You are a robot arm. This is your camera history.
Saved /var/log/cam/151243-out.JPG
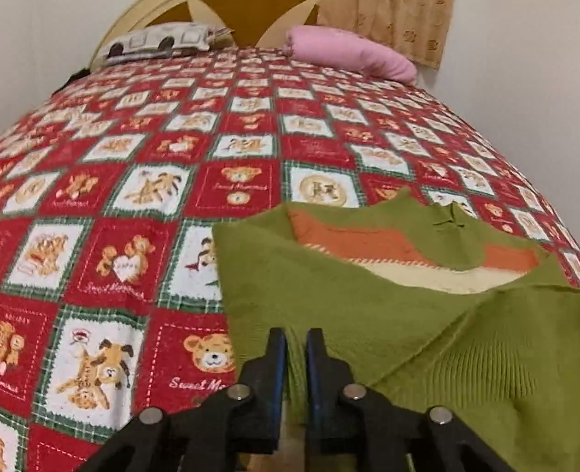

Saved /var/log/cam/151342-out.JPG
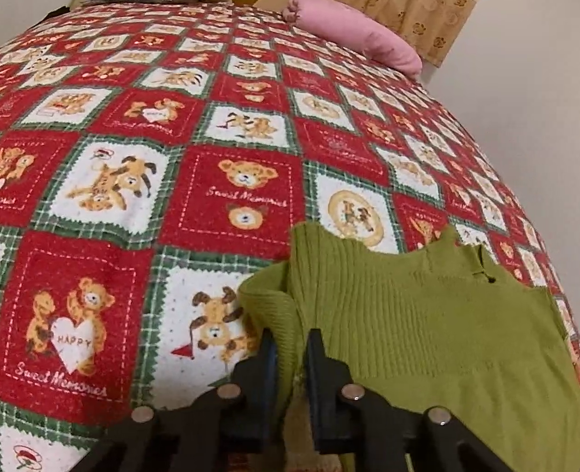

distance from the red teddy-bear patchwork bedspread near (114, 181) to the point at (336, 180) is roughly 169 mm
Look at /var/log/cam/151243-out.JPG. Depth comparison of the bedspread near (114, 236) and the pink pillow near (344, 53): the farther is the pink pillow.
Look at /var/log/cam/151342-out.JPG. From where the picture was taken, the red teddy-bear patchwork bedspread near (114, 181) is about 155 mm away.
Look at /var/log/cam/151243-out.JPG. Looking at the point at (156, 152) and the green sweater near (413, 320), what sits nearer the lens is the green sweater near (413, 320).
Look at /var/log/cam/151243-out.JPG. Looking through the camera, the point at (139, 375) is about 137 mm away.
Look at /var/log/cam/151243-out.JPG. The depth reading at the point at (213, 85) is 584 mm.
